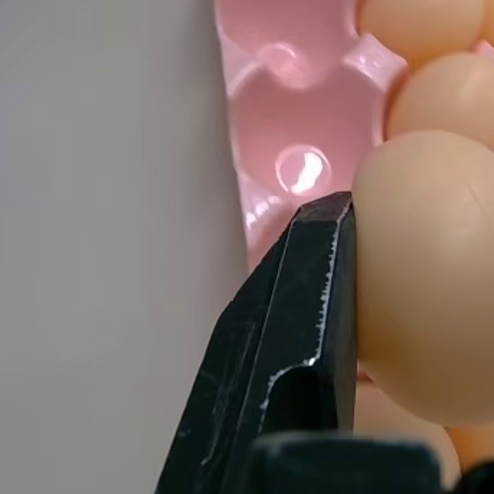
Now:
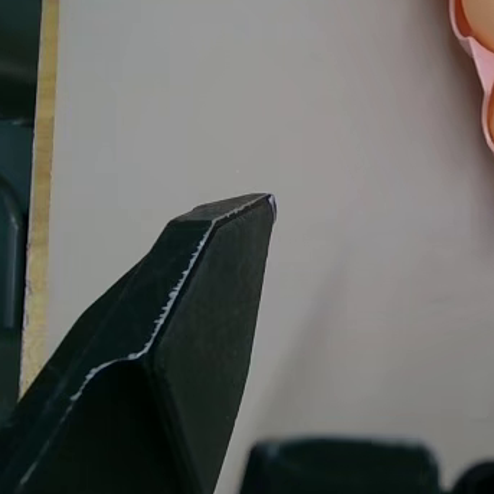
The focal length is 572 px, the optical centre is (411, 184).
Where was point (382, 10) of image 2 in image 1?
[168, 250]
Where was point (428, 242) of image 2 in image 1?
out of view
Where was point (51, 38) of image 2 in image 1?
out of view
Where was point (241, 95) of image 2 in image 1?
out of view
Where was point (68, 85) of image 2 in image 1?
out of view
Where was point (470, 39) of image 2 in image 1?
hidden
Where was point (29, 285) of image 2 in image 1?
out of view
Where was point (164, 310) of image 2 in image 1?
on the gripper
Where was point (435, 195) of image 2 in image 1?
out of view
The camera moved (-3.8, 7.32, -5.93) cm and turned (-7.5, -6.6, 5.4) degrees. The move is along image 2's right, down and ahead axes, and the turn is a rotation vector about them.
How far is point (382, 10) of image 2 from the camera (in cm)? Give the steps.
Same point in image 1: (168, 250)
Lens distortion: small
Without the rotation = (168, 250) rotated by (7.5, 6.6, -5.4) degrees = (248, 192)
Shift in y = 192 - 10 = 182 px
Pixels from centre = 192 - 184 = 8 px
Depth = (focal length * move down - pixels from centre * move ahead) / shift = (572 * 7.32 - 8 * (-5.93)) / 182 = (4187.04 - (-47.44)) / 182 = 4234.48 / 182 = 23.3 cm
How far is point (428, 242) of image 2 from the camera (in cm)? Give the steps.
Same point in image 1: out of view, so can't triangulate
Depth by eye: about 20.1 cm
